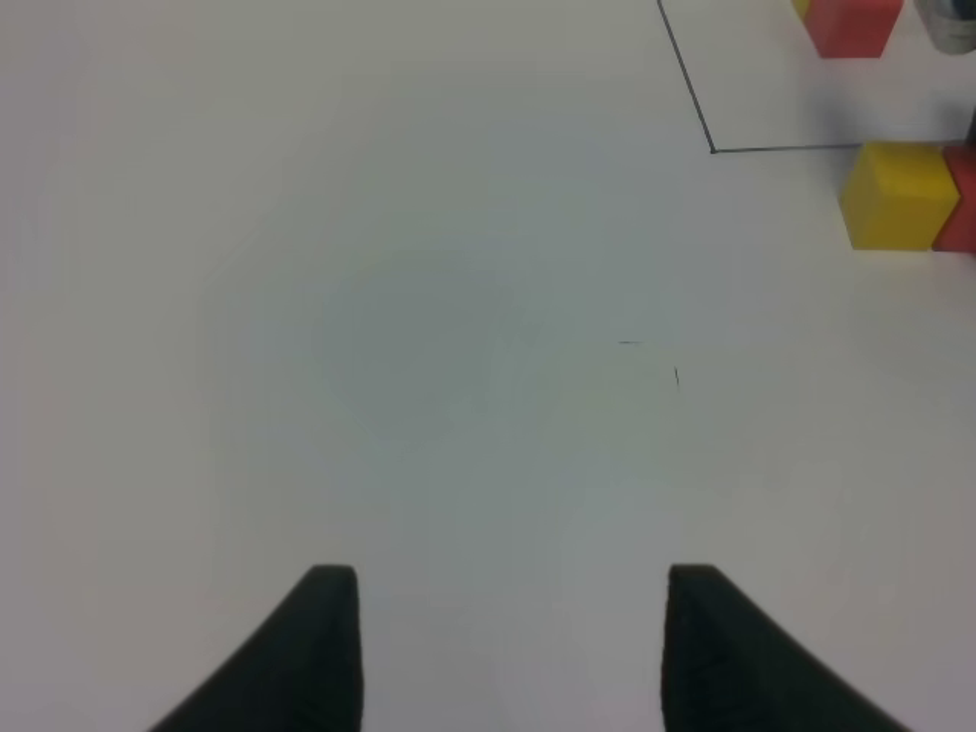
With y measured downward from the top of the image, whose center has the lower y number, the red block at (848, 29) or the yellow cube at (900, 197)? the red block
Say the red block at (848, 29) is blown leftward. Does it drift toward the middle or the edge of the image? the middle
